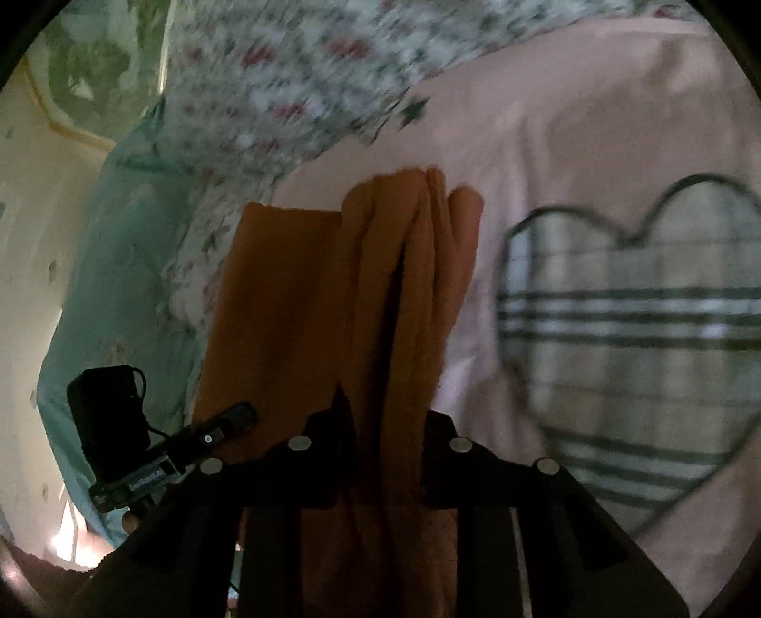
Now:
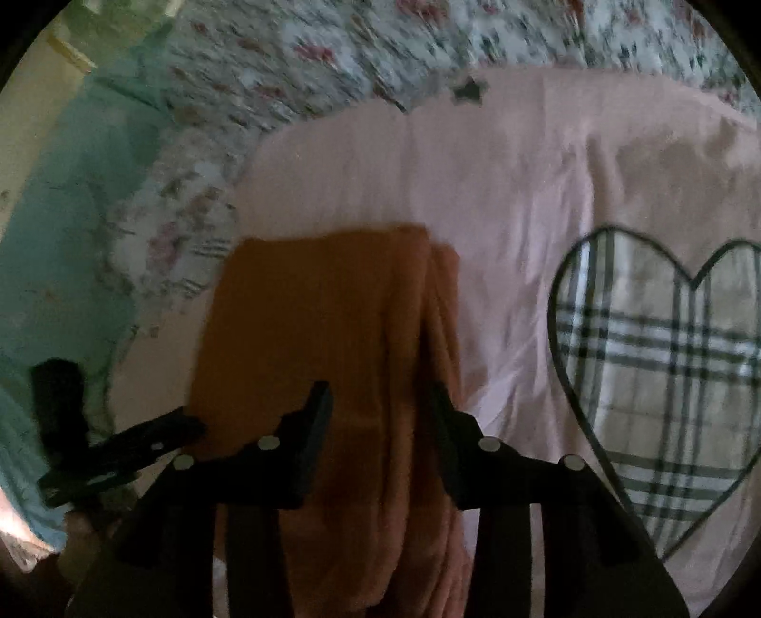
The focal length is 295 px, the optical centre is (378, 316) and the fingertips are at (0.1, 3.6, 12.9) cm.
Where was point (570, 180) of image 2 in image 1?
[501, 172]
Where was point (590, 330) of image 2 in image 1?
[528, 313]
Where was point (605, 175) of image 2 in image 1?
[533, 156]
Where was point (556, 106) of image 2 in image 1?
[485, 99]
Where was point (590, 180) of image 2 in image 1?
[519, 166]
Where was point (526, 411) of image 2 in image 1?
[476, 398]
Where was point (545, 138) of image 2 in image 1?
[475, 138]
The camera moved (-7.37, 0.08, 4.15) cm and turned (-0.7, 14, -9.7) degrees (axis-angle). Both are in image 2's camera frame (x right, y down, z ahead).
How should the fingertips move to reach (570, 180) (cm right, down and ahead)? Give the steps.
In image 1: (501, 172)
Lens distortion: too large to triangulate
Depth by eye ≈ 15.3 cm
Right of the camera ≈ 13.1 cm
Down from the camera ≈ -9.2 cm
Offset = (right, down, depth) - fingertips = (13.1, -9.2, 15.3) - (0.1, 3.6, 12.9) = (13.0, -12.8, 2.4) cm
If I closed now, would that point be between the fingertips? no
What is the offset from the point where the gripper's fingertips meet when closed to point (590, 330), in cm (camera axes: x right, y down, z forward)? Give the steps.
In image 1: (528, 313)
Lens distortion: too large to triangulate
Depth by eye ≈ 13.7 cm
Right of the camera ≈ 12.1 cm
Down from the camera ≈ 0.8 cm
Offset = (right, down, depth) - fingertips = (12.1, 0.8, 13.7) - (0.1, 3.6, 12.9) = (12.0, -2.8, 0.8) cm
If I closed now, would that point be between the fingertips? no
